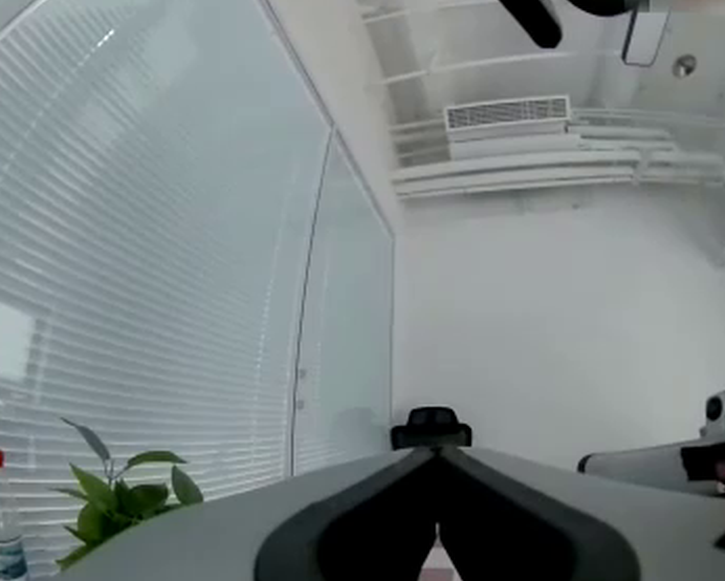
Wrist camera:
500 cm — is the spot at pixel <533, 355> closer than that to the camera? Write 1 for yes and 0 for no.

1

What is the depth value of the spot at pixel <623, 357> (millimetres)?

About 1643 mm from the camera.

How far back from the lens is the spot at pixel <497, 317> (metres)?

The camera is 2.066 m from the spot at pixel <497, 317>.

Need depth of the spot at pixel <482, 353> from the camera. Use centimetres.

Its depth is about 200.3 cm.

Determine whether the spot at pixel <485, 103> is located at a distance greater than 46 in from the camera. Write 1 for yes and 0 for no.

1

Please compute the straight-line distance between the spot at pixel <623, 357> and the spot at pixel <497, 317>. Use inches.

~37.2 in

